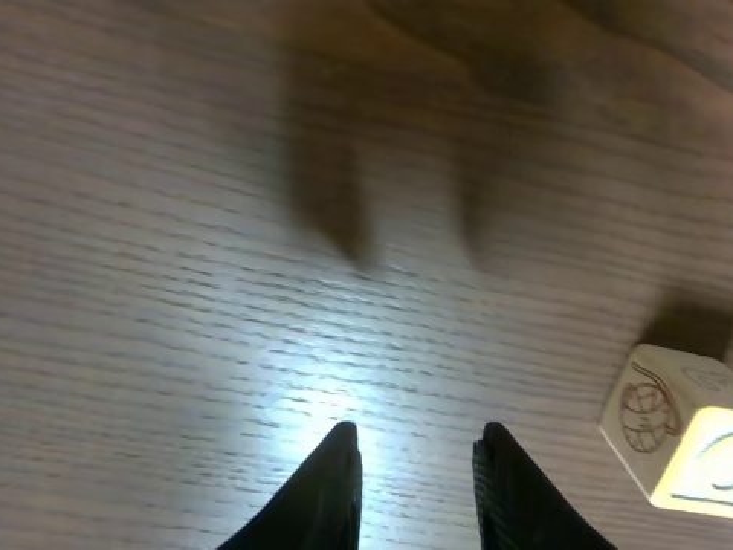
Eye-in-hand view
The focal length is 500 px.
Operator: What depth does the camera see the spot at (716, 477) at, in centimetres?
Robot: 11.2 cm
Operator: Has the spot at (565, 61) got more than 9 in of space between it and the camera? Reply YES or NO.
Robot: NO
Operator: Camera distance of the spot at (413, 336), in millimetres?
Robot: 131 mm
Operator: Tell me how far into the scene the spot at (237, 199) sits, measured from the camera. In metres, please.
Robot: 0.118 m
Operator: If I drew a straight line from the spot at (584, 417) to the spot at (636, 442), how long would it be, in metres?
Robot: 0.019 m
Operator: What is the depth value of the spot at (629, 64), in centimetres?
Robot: 10.8 cm
